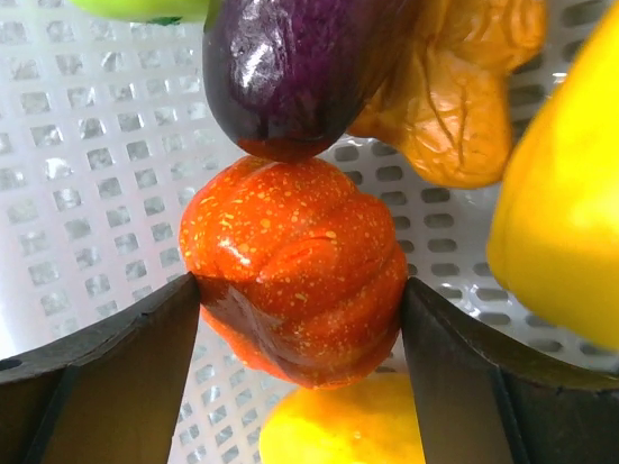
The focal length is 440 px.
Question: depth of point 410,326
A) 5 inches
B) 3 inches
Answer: A

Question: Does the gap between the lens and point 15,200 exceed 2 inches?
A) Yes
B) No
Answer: A

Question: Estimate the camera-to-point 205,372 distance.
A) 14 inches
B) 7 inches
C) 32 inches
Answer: B

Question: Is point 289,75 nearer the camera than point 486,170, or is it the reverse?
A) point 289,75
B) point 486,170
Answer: A

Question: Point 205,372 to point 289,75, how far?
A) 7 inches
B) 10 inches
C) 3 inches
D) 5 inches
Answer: D

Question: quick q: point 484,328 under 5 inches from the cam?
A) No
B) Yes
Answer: B

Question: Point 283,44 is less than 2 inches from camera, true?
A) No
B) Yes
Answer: A

